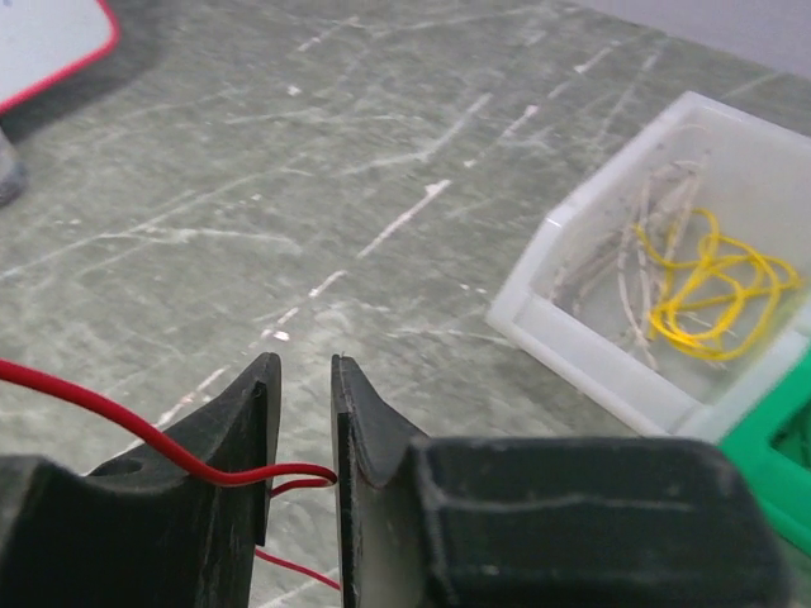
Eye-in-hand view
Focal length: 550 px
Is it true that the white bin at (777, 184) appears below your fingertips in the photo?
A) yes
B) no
B
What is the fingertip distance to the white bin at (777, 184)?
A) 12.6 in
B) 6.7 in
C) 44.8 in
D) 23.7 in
A
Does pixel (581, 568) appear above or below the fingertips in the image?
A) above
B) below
B
